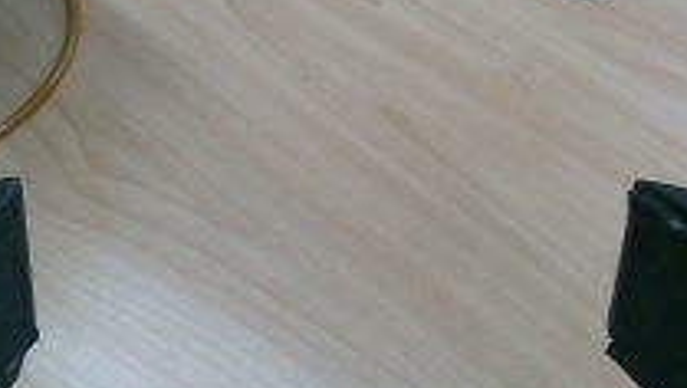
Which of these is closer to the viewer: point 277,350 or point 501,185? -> Point 277,350
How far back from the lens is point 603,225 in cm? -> 32 cm
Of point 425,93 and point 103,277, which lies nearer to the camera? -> Point 103,277
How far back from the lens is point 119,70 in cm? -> 30 cm
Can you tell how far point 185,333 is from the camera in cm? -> 25 cm
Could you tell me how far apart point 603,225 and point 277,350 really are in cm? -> 15 cm
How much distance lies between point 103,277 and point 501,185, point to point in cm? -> 17 cm
